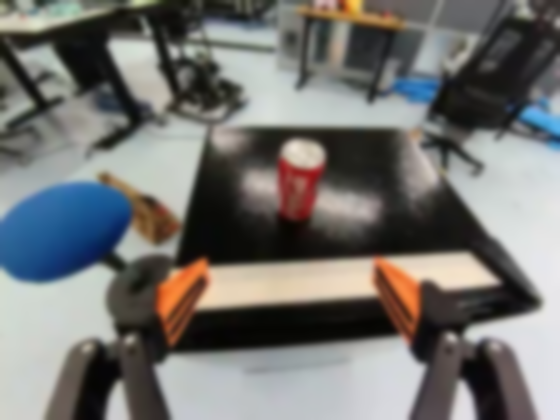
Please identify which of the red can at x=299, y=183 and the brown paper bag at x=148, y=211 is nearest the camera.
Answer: the red can
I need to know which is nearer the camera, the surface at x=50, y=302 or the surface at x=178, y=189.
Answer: the surface at x=50, y=302
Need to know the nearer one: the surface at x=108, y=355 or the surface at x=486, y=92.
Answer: the surface at x=108, y=355
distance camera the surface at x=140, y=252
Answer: 111.5 centimetres
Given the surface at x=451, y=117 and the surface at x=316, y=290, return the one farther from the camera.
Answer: the surface at x=451, y=117
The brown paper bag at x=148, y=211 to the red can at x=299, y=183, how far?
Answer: 98.3 centimetres
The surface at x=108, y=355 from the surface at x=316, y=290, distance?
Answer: 19.9 centimetres
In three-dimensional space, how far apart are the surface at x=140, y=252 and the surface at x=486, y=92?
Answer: 234.0 centimetres
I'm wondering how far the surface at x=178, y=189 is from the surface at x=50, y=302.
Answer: 84.5 centimetres
